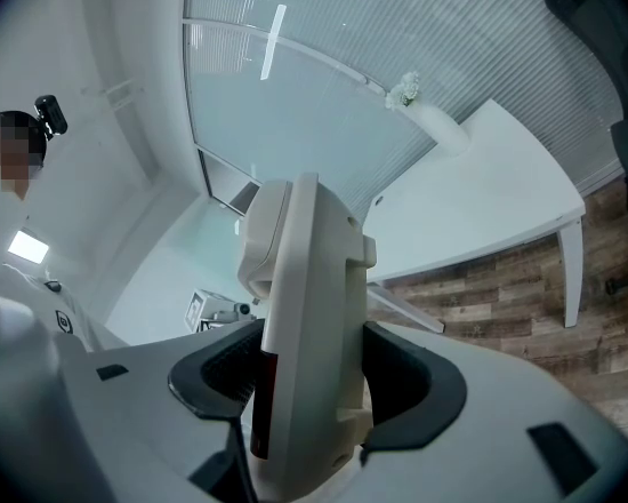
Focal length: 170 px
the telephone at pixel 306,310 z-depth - 78 mm
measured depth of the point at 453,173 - 380 mm
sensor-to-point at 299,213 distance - 91 mm
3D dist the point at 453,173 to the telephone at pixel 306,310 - 559 mm
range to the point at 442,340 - 69 mm
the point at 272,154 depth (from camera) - 1004 mm
